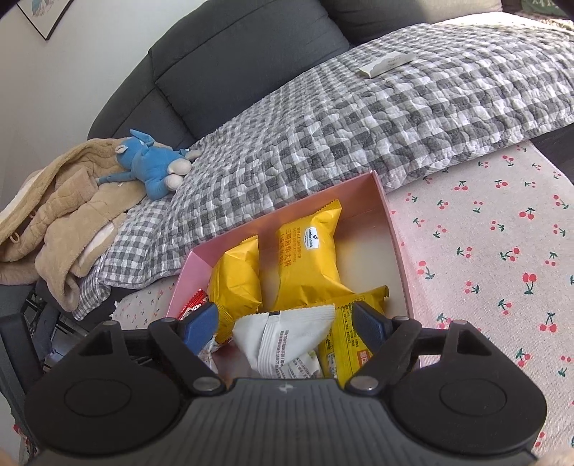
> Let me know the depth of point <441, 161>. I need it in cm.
About 22.5 cm.
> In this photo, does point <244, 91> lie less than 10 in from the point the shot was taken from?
No.
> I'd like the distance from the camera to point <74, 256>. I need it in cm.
About 57.9 cm.
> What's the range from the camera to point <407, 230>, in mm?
About 227 mm.
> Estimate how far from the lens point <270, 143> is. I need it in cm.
About 35.9 cm.
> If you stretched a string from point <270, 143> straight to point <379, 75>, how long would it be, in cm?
About 18.6 cm.
